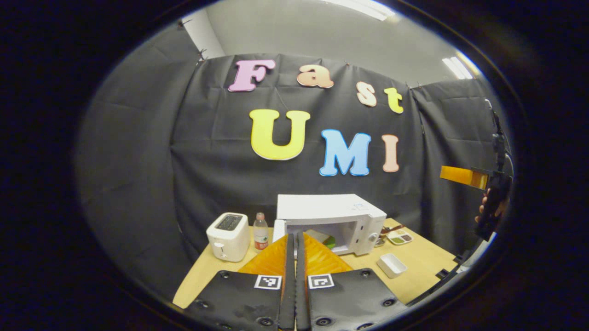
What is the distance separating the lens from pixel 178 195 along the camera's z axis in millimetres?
684

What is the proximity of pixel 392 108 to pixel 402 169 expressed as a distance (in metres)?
0.574

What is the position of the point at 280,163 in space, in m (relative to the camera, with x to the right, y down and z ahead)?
(-0.079, -0.029, 0.812)

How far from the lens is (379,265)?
0.431 meters

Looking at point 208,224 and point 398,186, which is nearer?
point 208,224

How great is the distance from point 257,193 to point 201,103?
72.1 centimetres

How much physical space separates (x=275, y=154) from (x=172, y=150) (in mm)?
640

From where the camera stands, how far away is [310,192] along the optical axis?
0.855m

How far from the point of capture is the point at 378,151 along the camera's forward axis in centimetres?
91.9

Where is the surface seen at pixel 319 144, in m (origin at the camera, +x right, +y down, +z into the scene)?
(0.148, -0.162, 0.856)

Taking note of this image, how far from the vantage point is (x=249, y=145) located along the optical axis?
77.1 centimetres

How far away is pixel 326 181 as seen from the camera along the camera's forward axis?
34.56 inches

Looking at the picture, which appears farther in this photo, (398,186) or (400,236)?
(398,186)

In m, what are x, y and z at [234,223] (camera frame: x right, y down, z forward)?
(-0.257, 0.267, 0.555)

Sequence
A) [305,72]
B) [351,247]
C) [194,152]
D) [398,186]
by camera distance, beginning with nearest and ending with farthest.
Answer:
[351,247] < [194,152] < [305,72] < [398,186]

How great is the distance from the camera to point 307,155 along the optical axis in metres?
0.844

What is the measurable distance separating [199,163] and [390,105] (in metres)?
1.438

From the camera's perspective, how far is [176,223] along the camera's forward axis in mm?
632

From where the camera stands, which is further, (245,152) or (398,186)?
(398,186)

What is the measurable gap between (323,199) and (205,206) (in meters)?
0.677

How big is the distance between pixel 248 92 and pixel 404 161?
1283mm

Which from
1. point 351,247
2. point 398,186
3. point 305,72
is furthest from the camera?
point 398,186

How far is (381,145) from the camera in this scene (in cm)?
92.1
